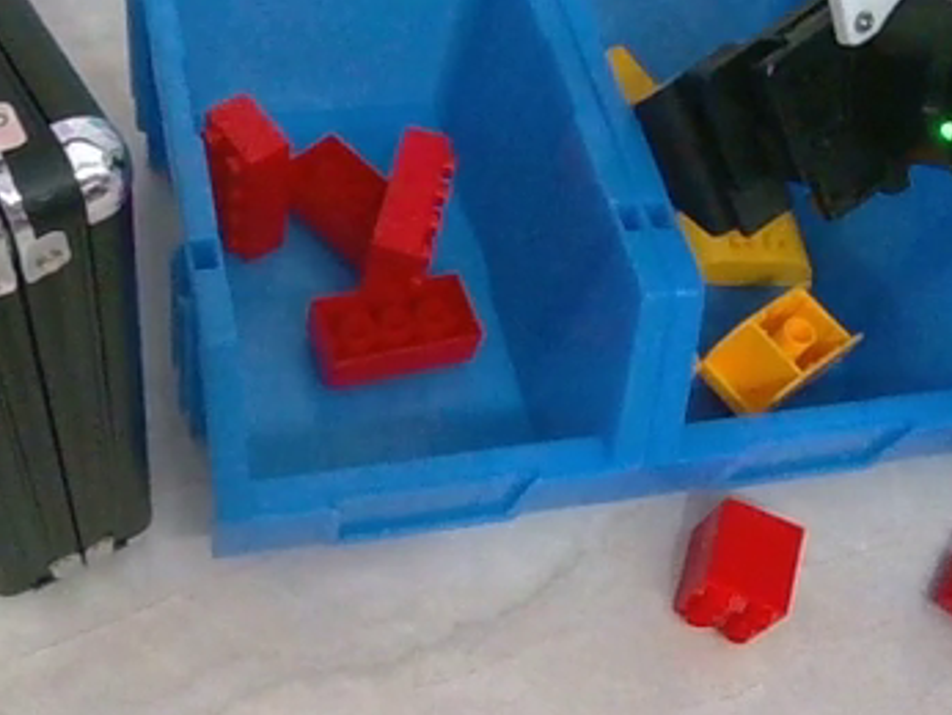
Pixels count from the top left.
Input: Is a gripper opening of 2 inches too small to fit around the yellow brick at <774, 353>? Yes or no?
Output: no
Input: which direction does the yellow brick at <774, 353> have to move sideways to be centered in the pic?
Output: left
